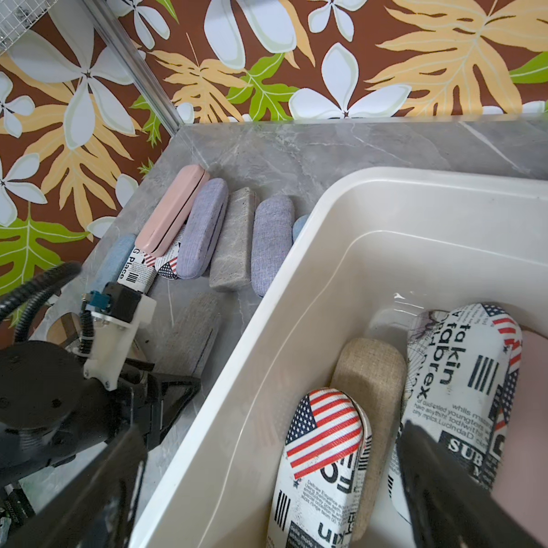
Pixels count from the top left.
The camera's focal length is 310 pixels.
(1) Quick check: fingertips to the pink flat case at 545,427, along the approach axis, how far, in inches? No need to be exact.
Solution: roughly 4 inches
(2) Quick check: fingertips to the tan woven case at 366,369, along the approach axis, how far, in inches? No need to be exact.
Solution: roughly 6 inches
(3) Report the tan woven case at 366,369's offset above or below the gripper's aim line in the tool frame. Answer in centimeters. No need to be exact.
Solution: 11 centimeters down
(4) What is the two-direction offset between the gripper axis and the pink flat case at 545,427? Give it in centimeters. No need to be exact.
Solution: 20 centimeters right, 10 centimeters down
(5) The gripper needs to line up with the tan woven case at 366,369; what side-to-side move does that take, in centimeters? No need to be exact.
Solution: 9 centimeters right
